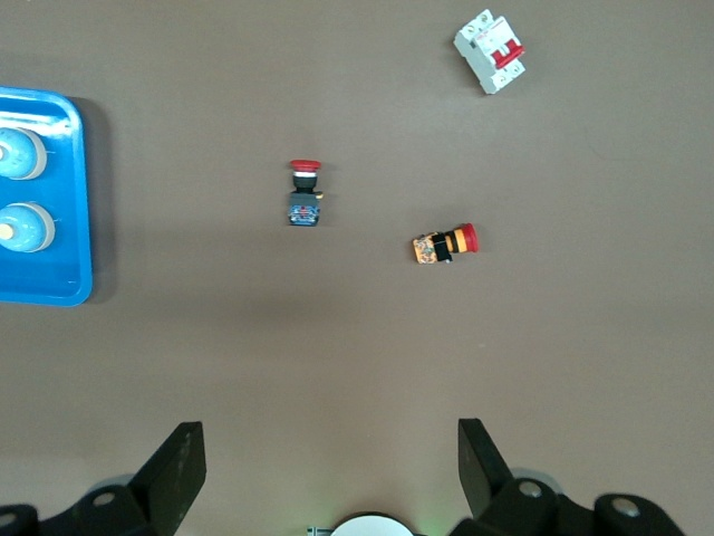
For the TCP to aim directly at the white circuit breaker at (486, 41), the required in-plane correction is 14.7cm right and 26.2cm up.
The approach depth from the fingertips to the white circuit breaker at (486, 41) is about 31.4cm.
